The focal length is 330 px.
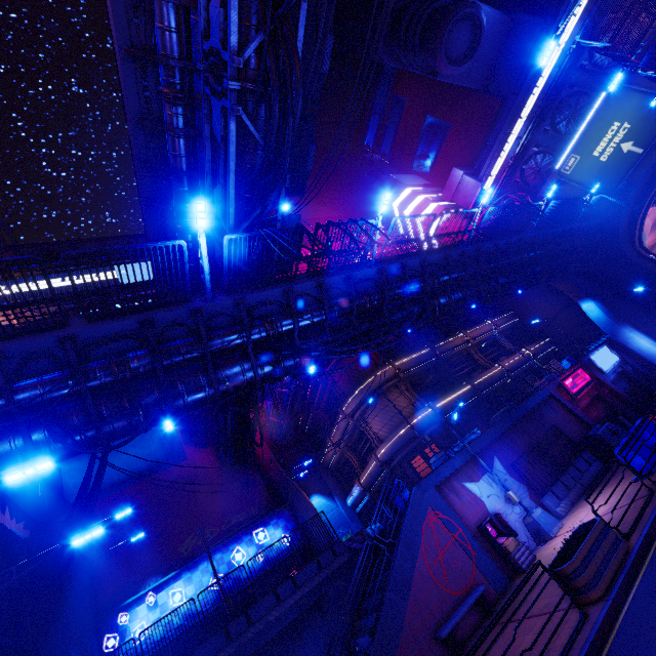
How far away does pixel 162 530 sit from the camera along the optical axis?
2297 cm

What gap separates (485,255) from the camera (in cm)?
2116

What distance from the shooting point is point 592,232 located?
103 feet

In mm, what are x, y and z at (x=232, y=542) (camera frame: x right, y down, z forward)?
(-6629, 14853, 22688)

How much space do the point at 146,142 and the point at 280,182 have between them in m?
6.84

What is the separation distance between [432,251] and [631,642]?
1518 cm

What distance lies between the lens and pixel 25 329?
8.65 m

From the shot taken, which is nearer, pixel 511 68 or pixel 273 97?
pixel 273 97

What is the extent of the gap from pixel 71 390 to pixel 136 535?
18.2 m

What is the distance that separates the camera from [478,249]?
19.6 metres

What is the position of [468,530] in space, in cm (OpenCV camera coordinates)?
(611, 877, 1421)

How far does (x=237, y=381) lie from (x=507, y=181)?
1652 inches

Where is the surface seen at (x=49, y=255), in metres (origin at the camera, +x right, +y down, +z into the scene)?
(-30.31, -7.87, 35.72)

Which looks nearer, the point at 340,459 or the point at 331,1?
the point at 331,1

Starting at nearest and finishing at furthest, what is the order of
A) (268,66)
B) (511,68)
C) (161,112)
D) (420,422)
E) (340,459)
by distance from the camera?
(268,66)
(161,112)
(420,422)
(340,459)
(511,68)

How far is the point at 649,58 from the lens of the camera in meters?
17.5

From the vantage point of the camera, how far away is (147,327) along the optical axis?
9.96 metres

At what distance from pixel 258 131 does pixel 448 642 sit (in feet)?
57.7

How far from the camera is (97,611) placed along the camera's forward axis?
19438 millimetres

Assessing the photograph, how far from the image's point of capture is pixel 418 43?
1444 inches

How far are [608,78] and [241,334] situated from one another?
41.6 m

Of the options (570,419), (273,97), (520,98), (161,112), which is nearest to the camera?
(273,97)

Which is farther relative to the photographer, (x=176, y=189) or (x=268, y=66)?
(x=176, y=189)
